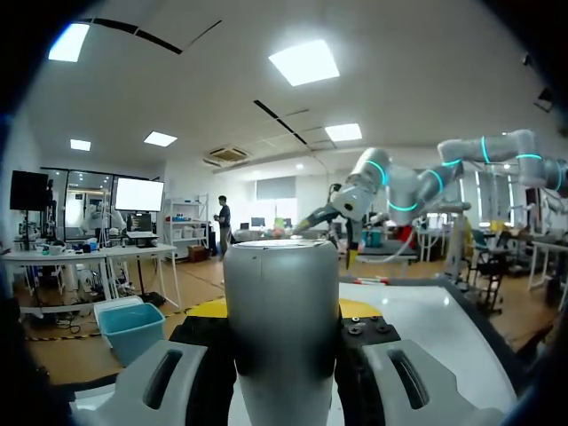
**Question:** How far is the surface at (224,141) from where the picture was taken in meters?
**Answer:** 3.43 metres.

**Question:** Say how far the inspection probe located at (281,327) is from the surface at (400,150). In meters, please.
**Answer:** 4.29 metres.

**Question:** Is it the case that the inspection probe located at (281,327) lies farther from the camera than the surface at (177,265)?
**Answer:** No.

**Question:** Compute the depth of the surface at (260,252) in camera coordinates. In meters, please.
**Answer:** 0.07 metres.

**Question:** camera to the surface at (269,102) distance pls
In meters, please.
**Answer:** 2.24 metres.

**Question:** how far away is the surface at (400,150) from the camera in this shot
In meters, please.
**Answer:** 3.29 metres.

